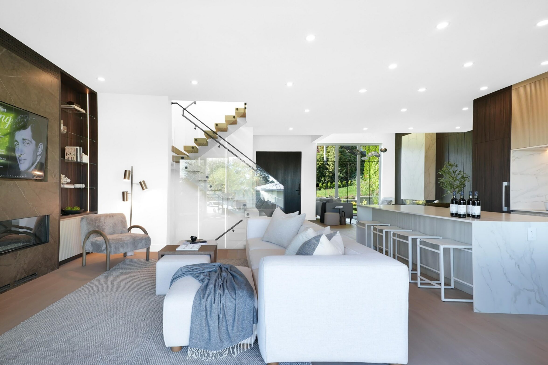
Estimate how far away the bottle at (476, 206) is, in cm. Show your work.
Endpoints: (476, 190), (476, 218)
Physical size ≈ 30.3 cm
Size in pixels = 218 - 190 = 28 px
Focal length ≈ 270 px
Distance = focal length * physical size / size in pixels = 270 * 30.3 / 28 = 292.2 cm
